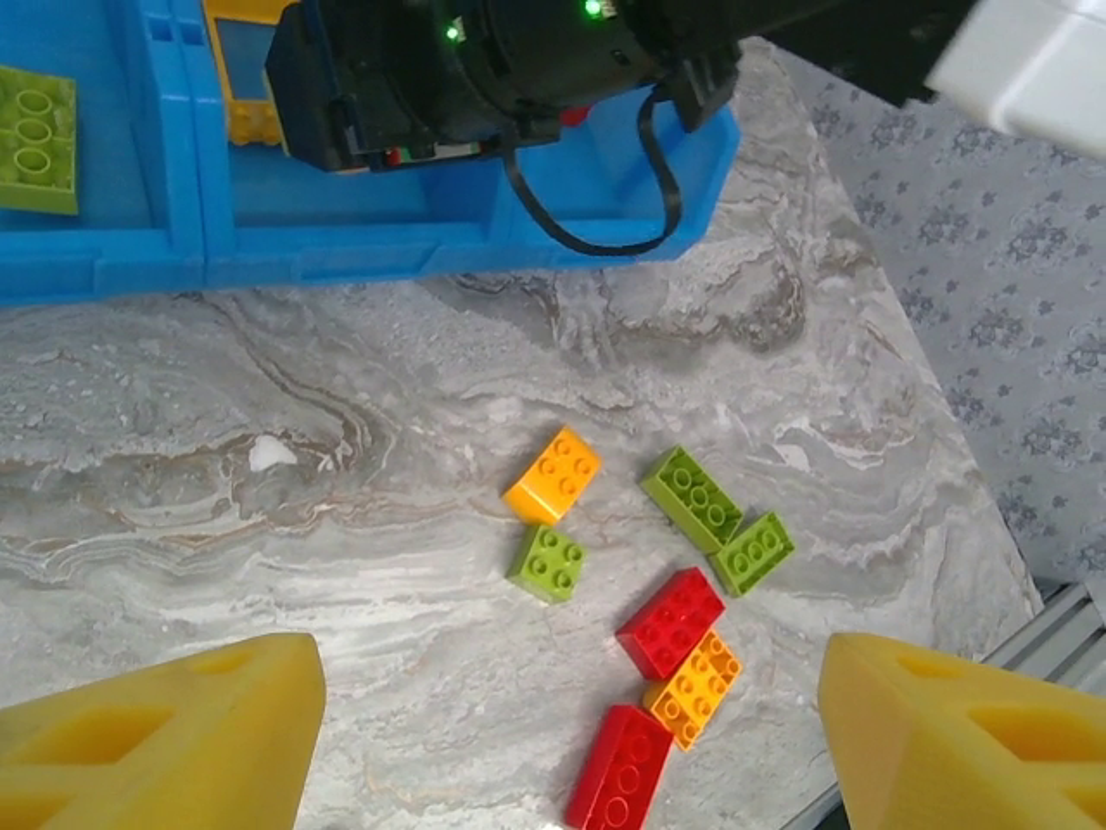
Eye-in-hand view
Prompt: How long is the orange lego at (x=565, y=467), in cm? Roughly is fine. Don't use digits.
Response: Six centimetres.

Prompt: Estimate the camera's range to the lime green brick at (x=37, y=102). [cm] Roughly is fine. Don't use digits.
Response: Thirty-one centimetres.

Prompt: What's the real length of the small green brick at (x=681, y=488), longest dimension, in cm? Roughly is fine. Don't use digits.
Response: Seven centimetres.

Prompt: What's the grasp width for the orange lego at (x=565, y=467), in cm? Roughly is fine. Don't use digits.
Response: Three centimetres.

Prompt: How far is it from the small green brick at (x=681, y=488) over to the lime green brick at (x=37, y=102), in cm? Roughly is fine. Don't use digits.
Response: Thirty-nine centimetres.

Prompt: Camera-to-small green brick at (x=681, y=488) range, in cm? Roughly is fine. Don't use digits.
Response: Forty-two centimetres.

